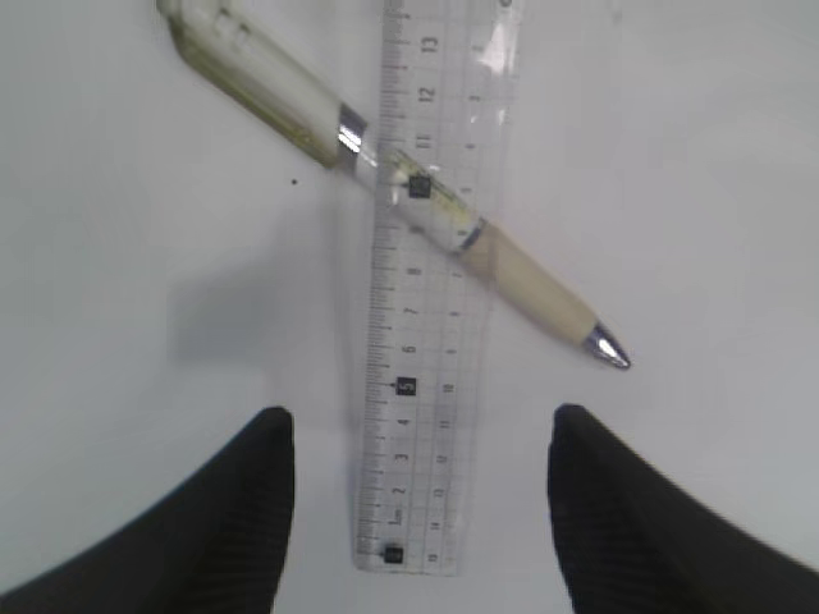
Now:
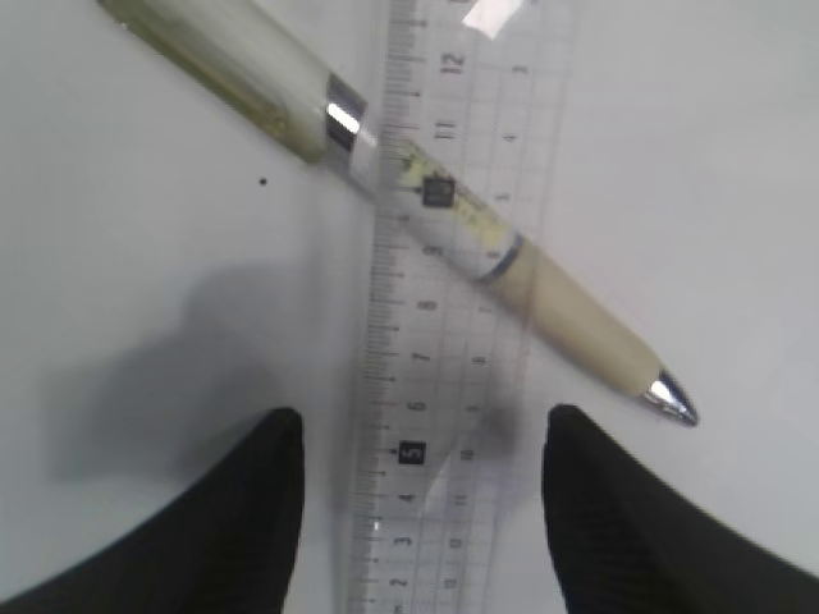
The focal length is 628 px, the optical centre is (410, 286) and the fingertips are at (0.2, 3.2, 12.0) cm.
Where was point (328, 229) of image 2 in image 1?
[341, 215]
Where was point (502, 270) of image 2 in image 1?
[469, 245]
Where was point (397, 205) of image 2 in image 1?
[390, 196]
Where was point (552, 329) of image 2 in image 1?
[509, 291]
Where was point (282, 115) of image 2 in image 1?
[307, 133]
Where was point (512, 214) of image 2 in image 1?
[475, 202]
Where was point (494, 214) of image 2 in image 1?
[462, 202]
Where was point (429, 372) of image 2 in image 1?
[417, 323]
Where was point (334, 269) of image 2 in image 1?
[345, 244]
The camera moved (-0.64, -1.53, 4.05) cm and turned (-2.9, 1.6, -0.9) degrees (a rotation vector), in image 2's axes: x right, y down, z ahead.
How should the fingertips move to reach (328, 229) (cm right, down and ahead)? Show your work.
Match in image 1: (341, 215)
Lens distortion: small
Without the rotation = (341, 215) rotated by (2.9, -1.6, 0.9) degrees = (324, 181)
Parallax in y = 181 - 229 = -48 px
Pixels from centre = 181 - 286 = -105 px
Depth = (focal length * move down - pixels from centre * move ahead) / parallax = (628 * (-1.53) - (-105) * 4.05) / (-48) = (-960.84 - (-425.25)) / (-48) = -535.59 / (-48) = 11.2 cm
Right of the camera = (x - centre x) * depth / focal length = (328 - 410) * 11.2 / 628 = -1.5 cm
Down from the camera = (y - centre y) * depth / focal length = (229 - 286) * 11.2 / 628 = -1.0 cm
Offset = (right, down, depth) - fingertips = (-1.5, -1.0, 11.2) - (0.2, 3.2, 12.0) = (-1.7, -4.2, -0.8) cm
Would the fingertips close on that exact spot? no
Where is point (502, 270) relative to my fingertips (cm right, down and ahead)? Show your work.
Match in image 1: (469, 245)
Lens distortion: small
Without the rotation = (469, 245) rotated by (2.9, -1.6, 0.9) degrees = (452, 214)
Parallax in y = 214 - 270 = -56 px
Pixels from centre = 214 - 286 = -72 px
Depth = (focal length * move down - pixels from centre * move ahead) / parallax = (628 * (-1.53) - (-72) * 4.05) / (-56) = (-960.84 - (-291.6)) / (-56) = -669.24 / (-56) = 12.0 cm
Right of the camera = (x - centre x) * depth / focal length = (502 - 410) * 12.0 / 628 = 1.8 cm
Down from the camera = (y - centre y) * depth / focal length = (270 - 286) * 12.0 / 628 = -0.3 cm
Offset = (right, down, depth) - fingertips = (1.8, -0.3, 12.0) - (0.2, 3.2, 12.0) = (1.6, -3.5, 0.0) cm
Would the fingertips close on that exact spot? no
